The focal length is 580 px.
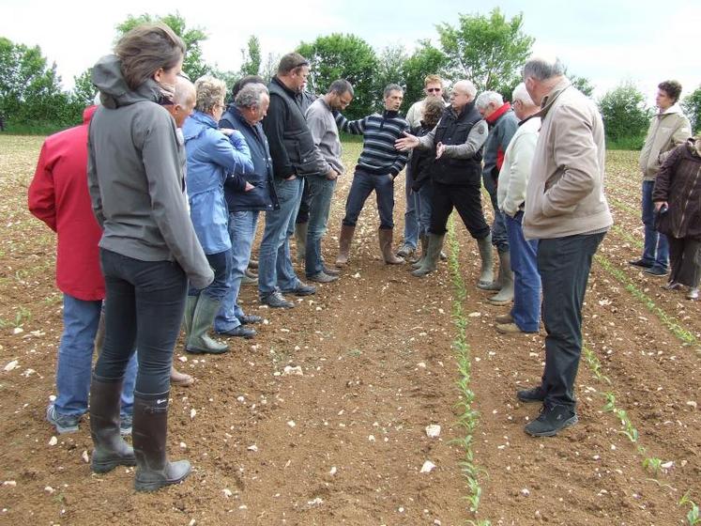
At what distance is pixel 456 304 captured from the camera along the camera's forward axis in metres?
6.45

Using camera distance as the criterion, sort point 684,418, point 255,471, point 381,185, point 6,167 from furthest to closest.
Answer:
point 6,167 > point 381,185 > point 684,418 > point 255,471

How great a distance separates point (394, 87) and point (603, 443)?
15.9ft

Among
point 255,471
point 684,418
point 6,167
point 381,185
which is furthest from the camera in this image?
point 6,167

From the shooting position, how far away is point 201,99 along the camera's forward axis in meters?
4.51

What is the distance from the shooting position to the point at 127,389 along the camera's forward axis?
3756 millimetres

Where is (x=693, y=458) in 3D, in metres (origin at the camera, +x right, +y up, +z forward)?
(2.16, -1.23, 3.63)

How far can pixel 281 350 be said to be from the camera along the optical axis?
202 inches

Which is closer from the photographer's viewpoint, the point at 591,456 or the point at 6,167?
the point at 591,456

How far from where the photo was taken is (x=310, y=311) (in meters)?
6.12

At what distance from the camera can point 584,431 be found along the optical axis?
3.90m

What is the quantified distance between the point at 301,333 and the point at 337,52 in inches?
2127

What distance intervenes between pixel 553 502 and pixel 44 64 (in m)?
60.0

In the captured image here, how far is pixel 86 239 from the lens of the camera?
11.2ft

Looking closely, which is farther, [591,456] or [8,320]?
[8,320]

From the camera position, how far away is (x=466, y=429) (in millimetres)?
3953

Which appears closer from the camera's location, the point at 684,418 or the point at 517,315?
the point at 684,418

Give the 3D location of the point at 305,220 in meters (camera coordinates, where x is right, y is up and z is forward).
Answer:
(-0.59, 0.56, 7.52)

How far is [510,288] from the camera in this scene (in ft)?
21.7

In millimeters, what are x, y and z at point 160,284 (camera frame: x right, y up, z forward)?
(-935, -104, 2832)

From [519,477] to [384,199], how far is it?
450 centimetres

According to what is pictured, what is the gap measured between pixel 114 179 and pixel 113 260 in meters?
0.39

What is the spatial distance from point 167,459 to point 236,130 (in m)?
2.84
